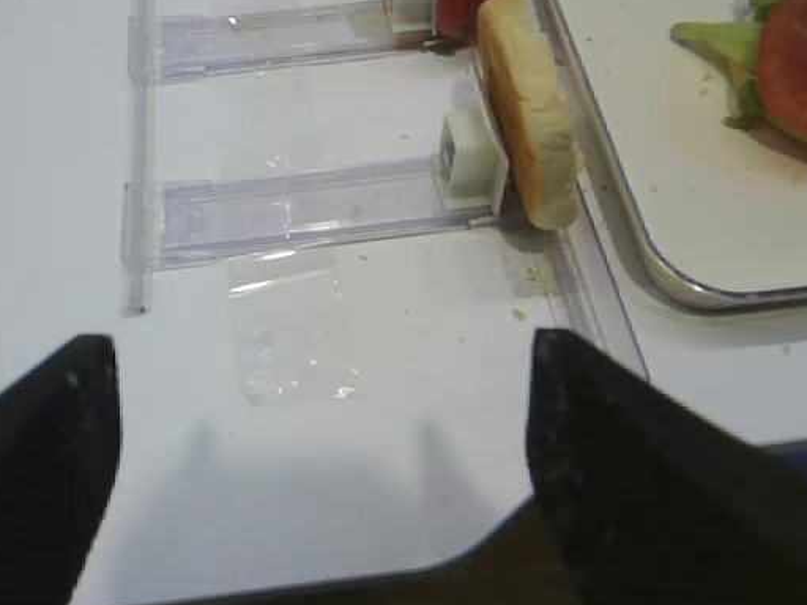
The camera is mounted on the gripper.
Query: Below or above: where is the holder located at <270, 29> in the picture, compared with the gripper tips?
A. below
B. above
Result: B
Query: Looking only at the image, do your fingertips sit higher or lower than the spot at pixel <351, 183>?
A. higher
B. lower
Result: B
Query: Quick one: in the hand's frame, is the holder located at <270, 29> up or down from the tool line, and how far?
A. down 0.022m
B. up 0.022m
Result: B
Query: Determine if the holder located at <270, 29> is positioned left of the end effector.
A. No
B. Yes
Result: B
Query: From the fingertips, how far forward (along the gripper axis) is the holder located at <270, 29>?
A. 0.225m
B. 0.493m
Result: A
